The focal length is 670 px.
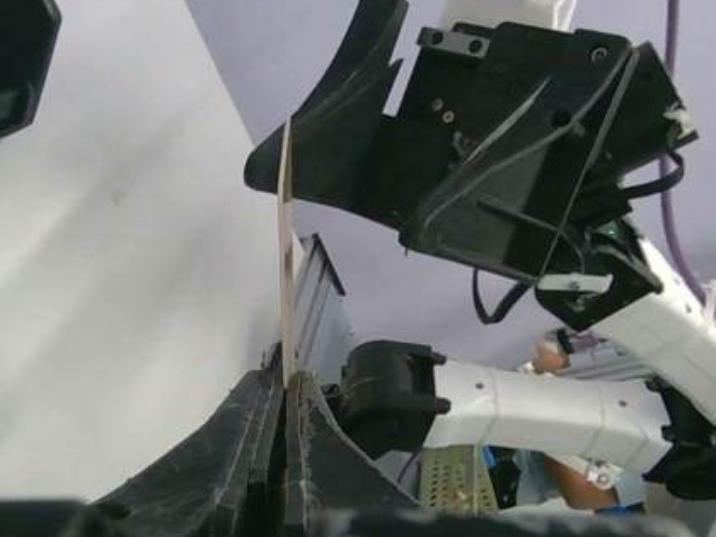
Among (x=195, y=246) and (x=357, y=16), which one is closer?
(x=357, y=16)

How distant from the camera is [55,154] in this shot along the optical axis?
412 mm

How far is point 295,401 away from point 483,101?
207 millimetres

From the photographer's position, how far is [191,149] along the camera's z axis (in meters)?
0.59

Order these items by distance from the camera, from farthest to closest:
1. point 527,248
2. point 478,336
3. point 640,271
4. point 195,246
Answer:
point 478,336
point 195,246
point 640,271
point 527,248

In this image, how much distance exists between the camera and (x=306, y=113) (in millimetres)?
271

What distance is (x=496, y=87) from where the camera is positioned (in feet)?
0.94

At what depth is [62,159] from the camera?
41.7cm

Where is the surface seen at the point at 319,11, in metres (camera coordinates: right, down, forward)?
(-0.041, -0.267, 0.705)

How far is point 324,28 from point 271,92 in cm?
9.1

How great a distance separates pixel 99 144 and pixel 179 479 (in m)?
0.43

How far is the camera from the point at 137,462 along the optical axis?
40.6 cm

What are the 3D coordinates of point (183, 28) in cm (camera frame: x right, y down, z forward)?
(-17.1, -23.5, 65.4)

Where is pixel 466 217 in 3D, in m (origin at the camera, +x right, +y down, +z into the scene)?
(0.037, -0.018, 0.234)

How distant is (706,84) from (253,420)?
2.320 ft

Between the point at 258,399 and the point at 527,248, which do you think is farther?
the point at 527,248

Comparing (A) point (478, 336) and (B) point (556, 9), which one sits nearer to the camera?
(B) point (556, 9)

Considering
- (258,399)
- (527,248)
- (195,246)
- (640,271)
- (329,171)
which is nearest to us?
(258,399)

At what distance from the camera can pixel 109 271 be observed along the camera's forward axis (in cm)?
43.2

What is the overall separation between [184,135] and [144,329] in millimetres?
214

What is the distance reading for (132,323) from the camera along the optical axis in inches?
17.37

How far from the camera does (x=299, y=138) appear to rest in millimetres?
264

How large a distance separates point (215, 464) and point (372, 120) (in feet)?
0.77
